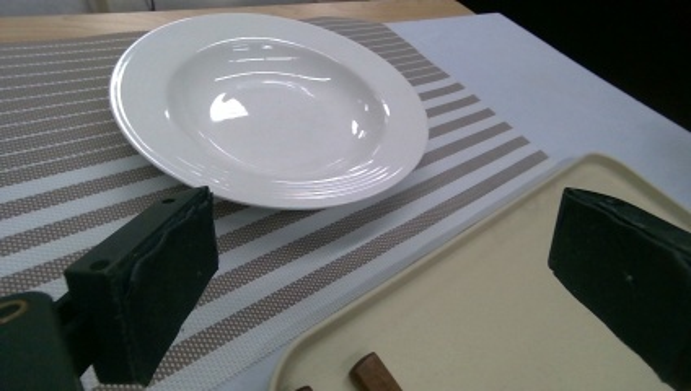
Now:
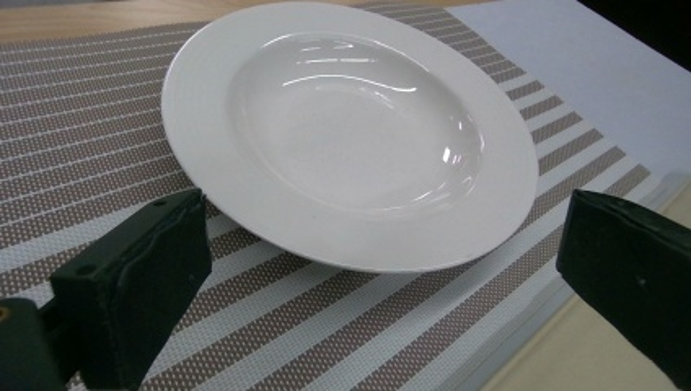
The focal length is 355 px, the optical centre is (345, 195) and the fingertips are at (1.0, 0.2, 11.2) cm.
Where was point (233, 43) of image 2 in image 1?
[172, 47]
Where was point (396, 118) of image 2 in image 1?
[316, 103]
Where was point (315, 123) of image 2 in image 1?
[241, 108]
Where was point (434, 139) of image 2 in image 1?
[346, 119]
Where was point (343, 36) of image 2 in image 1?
[269, 41]
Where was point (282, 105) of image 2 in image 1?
[216, 96]
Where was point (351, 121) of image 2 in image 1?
[273, 106]
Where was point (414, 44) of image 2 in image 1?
[335, 46]
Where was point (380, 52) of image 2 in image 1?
[301, 52]
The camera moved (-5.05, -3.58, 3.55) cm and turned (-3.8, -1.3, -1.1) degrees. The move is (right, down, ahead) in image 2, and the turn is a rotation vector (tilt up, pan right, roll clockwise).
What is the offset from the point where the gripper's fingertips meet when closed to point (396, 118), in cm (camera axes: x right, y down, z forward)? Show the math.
Match in image 1: (316, 103)
Lens distortion: small
With the camera's turn undone = (316, 103) rotated by (3.8, 1.3, 1.1) degrees = (326, 77)
Shift in x = 326 - 396 = -70 px
Pixels from centre = 326 - 345 = -19 px
Depth = (focal length * move right - pixels from centre * move ahead) / shift = (355 * (-5.05) - (-19) * 3.55) / (-70) = (-1792.75 - (-67.45)) / (-70) = -1725.3 / (-70) = 24.6 cm
Right of the camera = (x - centre x) * depth / focal length = (396 - 345) * 24.6 / 355 = 3.5 cm
Down from the camera = (y - centre y) * depth / focal length = (118 - 195) * 24.6 / 355 = -5.3 cm
Offset = (right, down, depth) - fingertips = (3.5, -5.3, 24.6) - (1.0, 0.2, 11.2) = (2.5, -5.5, 13.4) cm
Is that point where the fingertips would close? no
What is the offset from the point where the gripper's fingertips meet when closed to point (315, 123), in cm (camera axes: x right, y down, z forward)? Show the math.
Match in image 1: (241, 108)
Lens distortion: small
With the camera's turn undone = (241, 108) rotated by (3.8, 1.3, 1.1) degrees = (250, 81)
Shift in x = 250 - 315 = -65 px
Pixels from centre = 250 - 345 = -95 px
Depth = (focal length * move right - pixels from centre * move ahead) / shift = (355 * (-5.05) - (-95) * 3.55) / (-65) = (-1792.75 - (-337.25)) / (-65) = -1455.5 / (-65) = 22.4 cm
Right of the camera = (x - centre x) * depth / focal length = (315 - 345) * 22.4 / 355 = -1.9 cm
Down from the camera = (y - centre y) * depth / focal length = (123 - 195) * 22.4 / 355 = -4.5 cm
Offset = (right, down, depth) - fingertips = (-1.9, -4.5, 22.4) - (1.0, 0.2, 11.2) = (-2.9, -4.7, 11.2) cm
Is that point where the fingertips would close? no
